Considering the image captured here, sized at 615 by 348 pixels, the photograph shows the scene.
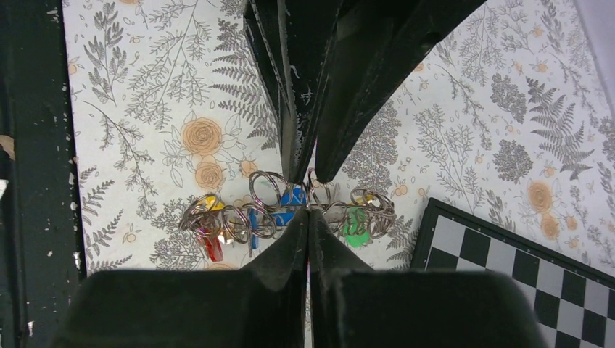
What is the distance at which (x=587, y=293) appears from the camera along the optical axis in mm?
375

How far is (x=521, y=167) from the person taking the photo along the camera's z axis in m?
0.411

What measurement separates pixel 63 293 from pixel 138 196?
0.330 ft

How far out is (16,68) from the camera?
0.289 metres

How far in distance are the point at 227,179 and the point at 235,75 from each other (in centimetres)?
11.5

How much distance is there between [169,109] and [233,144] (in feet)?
0.241

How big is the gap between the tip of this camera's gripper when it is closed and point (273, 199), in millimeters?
180

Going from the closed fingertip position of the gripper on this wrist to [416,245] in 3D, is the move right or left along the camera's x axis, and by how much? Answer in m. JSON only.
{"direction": "right", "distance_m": 0.115}

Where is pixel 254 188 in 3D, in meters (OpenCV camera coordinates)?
(-0.058, 0.011, 0.323)

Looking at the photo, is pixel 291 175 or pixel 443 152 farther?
pixel 443 152

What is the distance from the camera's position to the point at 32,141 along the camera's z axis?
0.282 metres

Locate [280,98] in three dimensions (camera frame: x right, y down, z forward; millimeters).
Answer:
(-13, -35, 140)

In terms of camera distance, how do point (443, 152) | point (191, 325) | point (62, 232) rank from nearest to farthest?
point (191, 325), point (62, 232), point (443, 152)

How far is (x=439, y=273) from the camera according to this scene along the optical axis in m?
0.034

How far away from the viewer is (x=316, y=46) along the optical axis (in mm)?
100

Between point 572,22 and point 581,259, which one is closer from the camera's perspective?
point 581,259

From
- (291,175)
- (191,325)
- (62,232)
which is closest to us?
(191,325)

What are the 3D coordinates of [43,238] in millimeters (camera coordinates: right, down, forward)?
(-234, 53, 271)

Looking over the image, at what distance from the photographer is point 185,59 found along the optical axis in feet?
1.082

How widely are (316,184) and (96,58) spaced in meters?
0.254

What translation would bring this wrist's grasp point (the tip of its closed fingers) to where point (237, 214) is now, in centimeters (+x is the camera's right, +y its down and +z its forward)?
(-7.2, 1.9, 16.2)

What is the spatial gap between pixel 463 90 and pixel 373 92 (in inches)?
13.83

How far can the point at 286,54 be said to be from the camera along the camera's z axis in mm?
101

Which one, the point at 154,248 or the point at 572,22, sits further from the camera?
the point at 572,22

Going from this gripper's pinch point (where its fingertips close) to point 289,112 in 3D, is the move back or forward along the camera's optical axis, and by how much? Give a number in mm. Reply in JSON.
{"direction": "back", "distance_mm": 23}

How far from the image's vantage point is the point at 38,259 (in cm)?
26.7

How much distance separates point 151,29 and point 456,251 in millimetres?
405
